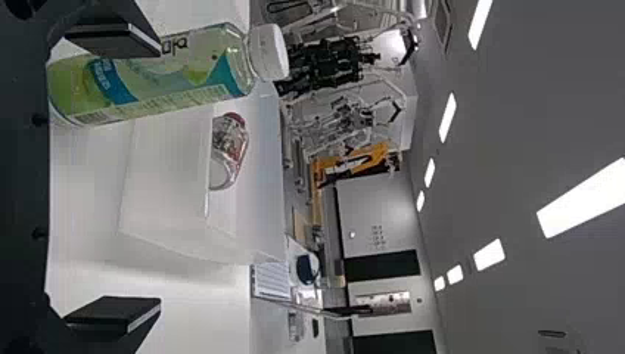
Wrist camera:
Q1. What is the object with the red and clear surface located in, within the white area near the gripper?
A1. The red and clear object is in a white box.

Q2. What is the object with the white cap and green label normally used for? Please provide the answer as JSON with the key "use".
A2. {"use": "holding a drink"}

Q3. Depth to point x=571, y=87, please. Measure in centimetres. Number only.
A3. 254

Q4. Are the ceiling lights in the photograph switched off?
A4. No, the ceiling lights are switched on.

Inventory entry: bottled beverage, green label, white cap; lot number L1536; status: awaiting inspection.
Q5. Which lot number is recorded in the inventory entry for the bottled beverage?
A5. Lot number L1536

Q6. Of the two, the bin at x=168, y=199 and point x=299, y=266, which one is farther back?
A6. point x=299, y=266

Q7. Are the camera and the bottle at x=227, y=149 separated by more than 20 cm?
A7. yes

